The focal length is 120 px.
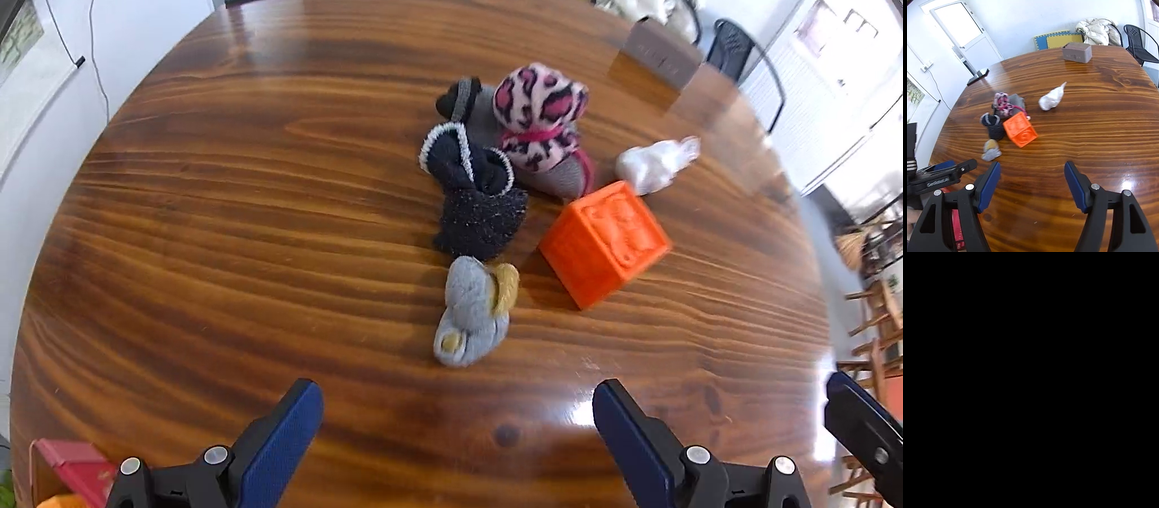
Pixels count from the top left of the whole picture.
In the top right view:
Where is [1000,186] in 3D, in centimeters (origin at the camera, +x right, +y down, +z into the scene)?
(-7.1, 13.0, 22.6)

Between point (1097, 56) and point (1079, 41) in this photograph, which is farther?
point (1079, 41)

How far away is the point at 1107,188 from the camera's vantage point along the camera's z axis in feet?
0.510

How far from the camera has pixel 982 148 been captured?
0.302 m

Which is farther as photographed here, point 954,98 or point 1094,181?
point 954,98

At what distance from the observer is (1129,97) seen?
0.227m

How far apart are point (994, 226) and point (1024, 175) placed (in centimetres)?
14.2

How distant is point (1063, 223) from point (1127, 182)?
13.6 centimetres

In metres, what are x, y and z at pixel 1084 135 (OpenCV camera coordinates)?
(0.105, 0.018, 0.225)

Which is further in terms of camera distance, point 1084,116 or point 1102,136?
point 1084,116

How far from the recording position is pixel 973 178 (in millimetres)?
257

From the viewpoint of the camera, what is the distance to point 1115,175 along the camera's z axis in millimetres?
161

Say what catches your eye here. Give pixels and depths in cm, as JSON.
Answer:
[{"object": "cube", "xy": [1020, 130], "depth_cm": 23.0}, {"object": "brown box", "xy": [1077, 52], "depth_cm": 33.4}]

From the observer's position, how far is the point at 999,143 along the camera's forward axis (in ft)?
0.943

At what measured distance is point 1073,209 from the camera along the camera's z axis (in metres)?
0.158

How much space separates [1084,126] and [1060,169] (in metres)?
0.103

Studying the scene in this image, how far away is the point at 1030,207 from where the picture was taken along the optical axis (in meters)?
0.184

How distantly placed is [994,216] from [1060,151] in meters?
0.201
